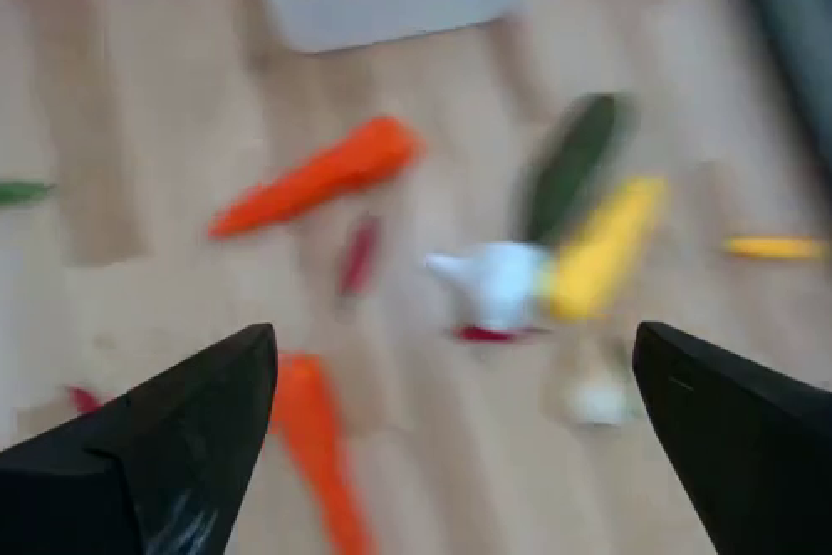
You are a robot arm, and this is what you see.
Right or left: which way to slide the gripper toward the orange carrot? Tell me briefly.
Left.

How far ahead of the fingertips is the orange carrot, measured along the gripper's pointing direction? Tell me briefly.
24.5 centimetres forward.

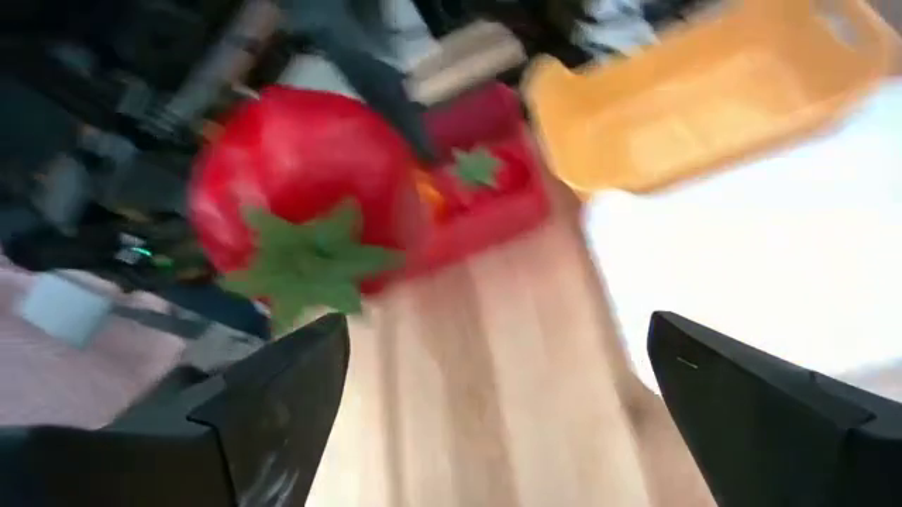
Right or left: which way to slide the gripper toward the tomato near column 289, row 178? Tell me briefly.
Left.

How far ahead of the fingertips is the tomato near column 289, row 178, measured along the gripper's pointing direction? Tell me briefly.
1.0 centimetres forward.

